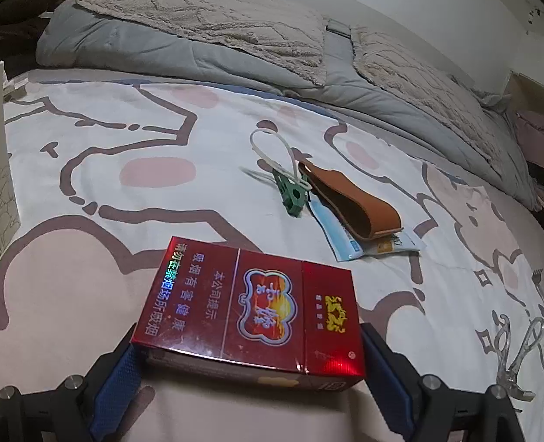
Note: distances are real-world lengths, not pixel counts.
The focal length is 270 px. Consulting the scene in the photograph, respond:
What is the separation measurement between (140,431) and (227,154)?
0.716 ft

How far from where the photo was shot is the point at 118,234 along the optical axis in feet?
0.45

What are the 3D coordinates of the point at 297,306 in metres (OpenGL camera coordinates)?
(0.011, -0.034, -0.102)

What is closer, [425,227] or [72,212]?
[72,212]

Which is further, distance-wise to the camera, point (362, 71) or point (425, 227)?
point (362, 71)

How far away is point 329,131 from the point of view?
1.087ft

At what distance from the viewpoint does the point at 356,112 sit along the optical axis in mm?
646

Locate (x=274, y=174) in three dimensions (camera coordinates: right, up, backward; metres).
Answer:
(0.003, 0.040, -0.226)

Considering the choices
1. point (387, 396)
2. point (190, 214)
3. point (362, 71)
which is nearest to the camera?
point (387, 396)

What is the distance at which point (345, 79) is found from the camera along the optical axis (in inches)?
24.17

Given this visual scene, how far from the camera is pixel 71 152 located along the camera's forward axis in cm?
18.5

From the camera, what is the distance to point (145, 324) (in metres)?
0.08

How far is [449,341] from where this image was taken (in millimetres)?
145

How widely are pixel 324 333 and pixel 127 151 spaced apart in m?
0.21

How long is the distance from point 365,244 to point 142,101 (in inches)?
11.18

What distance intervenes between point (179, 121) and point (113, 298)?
0.22m

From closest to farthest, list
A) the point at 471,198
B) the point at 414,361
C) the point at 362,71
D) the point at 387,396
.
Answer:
1. the point at 387,396
2. the point at 414,361
3. the point at 471,198
4. the point at 362,71

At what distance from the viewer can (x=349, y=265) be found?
174 millimetres

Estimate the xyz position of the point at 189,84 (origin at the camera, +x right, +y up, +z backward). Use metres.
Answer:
(-0.102, 0.180, -0.304)

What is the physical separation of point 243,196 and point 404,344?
0.486ft

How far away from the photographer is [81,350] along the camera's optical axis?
0.08 meters

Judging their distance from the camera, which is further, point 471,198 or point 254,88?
point 254,88

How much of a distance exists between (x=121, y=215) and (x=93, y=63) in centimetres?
58.7
